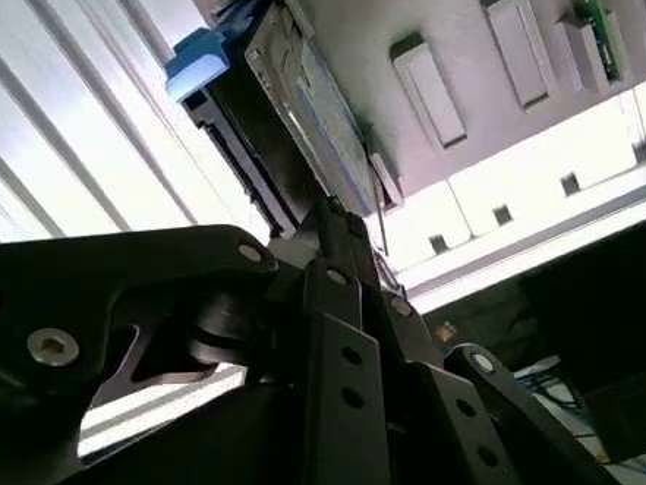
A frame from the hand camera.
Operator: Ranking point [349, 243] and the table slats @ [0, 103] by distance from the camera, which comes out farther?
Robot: The table slats @ [0, 103]
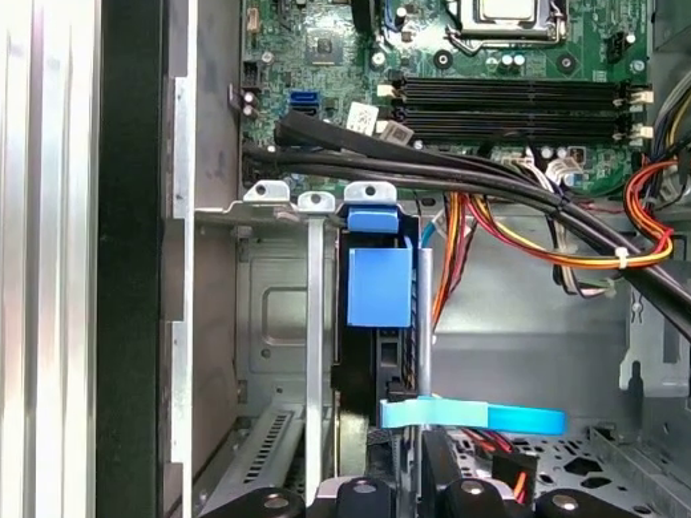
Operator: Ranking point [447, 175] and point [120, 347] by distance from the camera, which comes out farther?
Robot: Point [447, 175]
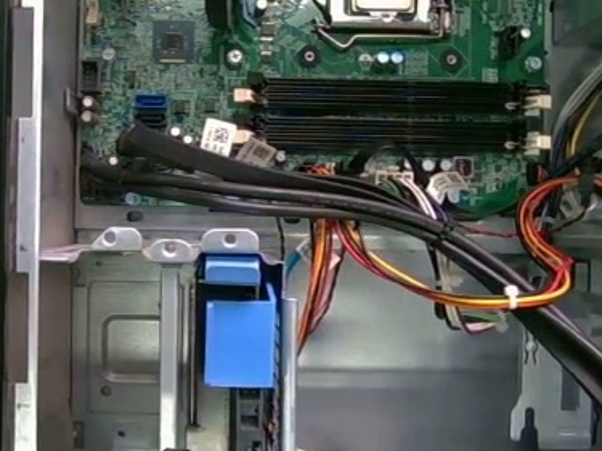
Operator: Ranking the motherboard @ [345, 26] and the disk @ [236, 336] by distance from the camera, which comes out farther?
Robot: The motherboard
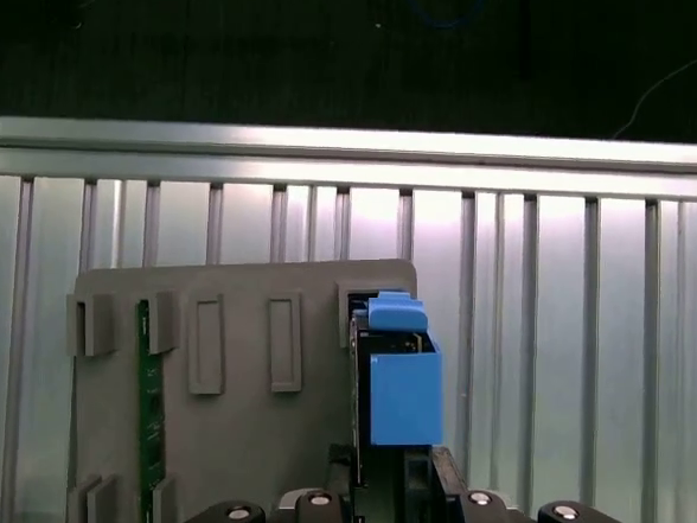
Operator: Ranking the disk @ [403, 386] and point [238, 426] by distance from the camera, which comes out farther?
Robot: Point [238, 426]
